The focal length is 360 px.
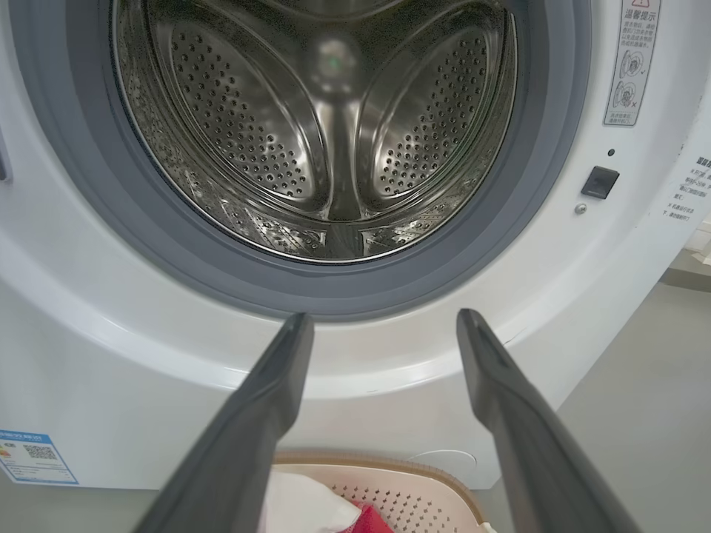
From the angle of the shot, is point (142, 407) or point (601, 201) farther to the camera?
point (142, 407)

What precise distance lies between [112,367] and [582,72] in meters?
0.426

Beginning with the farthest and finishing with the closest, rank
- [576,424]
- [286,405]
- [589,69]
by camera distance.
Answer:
[576,424] → [589,69] → [286,405]

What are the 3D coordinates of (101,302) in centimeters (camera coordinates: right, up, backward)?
(-20.3, -2.9, -30.7)

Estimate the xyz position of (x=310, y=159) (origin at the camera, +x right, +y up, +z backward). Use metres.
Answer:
(-0.072, 0.178, -0.623)

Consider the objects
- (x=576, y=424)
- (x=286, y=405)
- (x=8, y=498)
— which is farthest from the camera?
(x=576, y=424)

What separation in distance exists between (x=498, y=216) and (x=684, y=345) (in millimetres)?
1162

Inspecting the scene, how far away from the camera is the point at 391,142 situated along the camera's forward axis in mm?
605

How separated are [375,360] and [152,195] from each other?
9.48 inches

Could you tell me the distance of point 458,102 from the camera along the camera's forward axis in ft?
1.862

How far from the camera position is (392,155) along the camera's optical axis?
617mm

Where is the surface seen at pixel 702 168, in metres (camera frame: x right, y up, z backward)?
(0.256, 0.074, -0.234)

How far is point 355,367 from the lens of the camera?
360 millimetres

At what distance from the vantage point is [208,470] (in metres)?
0.061

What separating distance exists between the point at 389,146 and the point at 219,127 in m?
0.270

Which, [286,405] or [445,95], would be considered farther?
[445,95]

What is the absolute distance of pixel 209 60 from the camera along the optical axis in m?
0.550

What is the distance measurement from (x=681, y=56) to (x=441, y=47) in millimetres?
372

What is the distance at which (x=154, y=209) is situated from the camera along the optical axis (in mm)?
290

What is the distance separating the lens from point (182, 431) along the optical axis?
0.378 meters

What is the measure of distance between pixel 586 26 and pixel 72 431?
552mm

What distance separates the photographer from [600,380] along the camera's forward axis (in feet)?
2.543

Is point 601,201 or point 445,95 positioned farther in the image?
point 445,95
